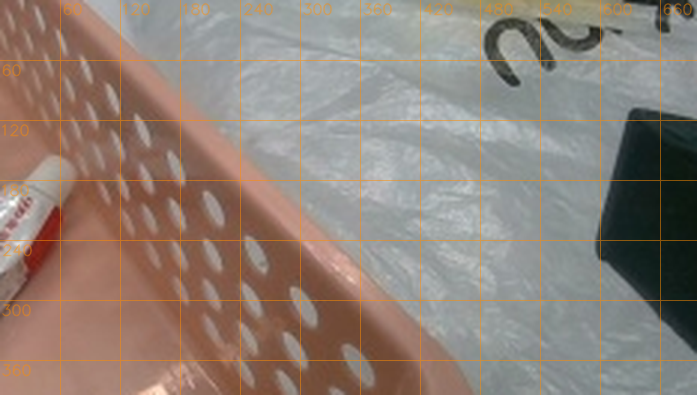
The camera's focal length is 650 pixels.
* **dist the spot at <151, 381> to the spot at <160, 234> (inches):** 1.7
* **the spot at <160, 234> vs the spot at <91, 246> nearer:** spot at <160, 234>
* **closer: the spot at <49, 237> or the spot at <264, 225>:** spot at <264, 225>
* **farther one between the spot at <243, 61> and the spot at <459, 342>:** spot at <243, 61>
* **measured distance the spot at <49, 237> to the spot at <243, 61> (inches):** 4.8
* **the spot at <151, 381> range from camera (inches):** 7.0
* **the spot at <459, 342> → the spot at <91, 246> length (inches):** 4.7
